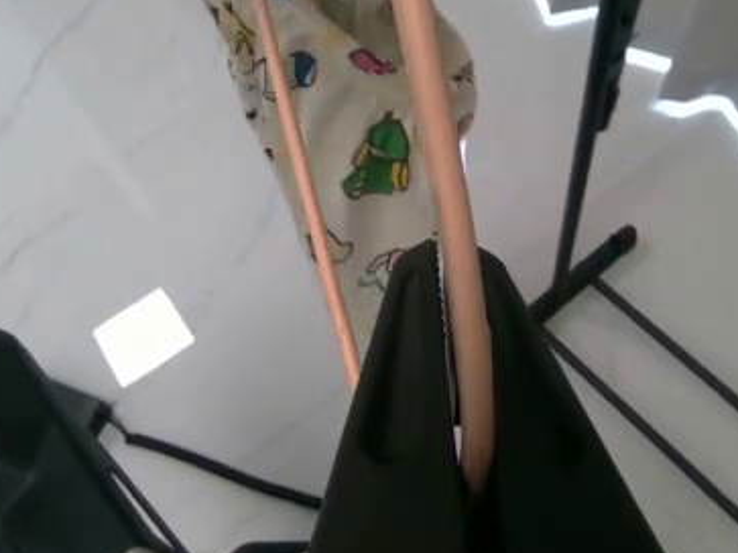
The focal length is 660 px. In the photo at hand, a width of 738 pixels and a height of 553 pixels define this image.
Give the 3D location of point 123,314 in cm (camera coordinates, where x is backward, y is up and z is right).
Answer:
(-130.4, -7.3, -48.2)

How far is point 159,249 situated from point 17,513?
98.6cm

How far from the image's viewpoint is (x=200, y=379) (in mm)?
1219

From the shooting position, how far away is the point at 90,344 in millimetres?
1279

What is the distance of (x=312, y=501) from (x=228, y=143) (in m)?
0.809

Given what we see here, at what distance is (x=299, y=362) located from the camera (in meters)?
1.210

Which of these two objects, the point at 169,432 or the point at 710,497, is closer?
the point at 710,497

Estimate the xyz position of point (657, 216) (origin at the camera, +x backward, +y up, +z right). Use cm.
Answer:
(-125.1, 11.6, 55.7)

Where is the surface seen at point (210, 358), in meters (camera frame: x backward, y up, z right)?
(-1.235, -0.153, -0.294)

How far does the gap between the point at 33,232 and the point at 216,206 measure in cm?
40.1

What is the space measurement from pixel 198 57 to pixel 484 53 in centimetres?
69.3

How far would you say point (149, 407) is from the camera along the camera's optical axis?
120.1 cm

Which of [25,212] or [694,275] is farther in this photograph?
[25,212]

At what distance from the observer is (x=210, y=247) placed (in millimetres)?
1358

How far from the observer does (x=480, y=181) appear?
1.345 meters

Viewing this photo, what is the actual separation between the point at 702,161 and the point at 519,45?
0.482m

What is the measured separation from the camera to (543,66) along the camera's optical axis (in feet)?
4.745

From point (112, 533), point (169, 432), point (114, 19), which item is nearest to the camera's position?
point (112, 533)

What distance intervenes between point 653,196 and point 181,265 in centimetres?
94.9

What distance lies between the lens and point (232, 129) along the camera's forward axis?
1.486 metres

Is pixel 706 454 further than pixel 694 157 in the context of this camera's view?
No

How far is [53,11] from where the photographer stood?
69.38 inches

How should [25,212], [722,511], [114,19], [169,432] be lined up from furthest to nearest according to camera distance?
[114,19]
[25,212]
[169,432]
[722,511]
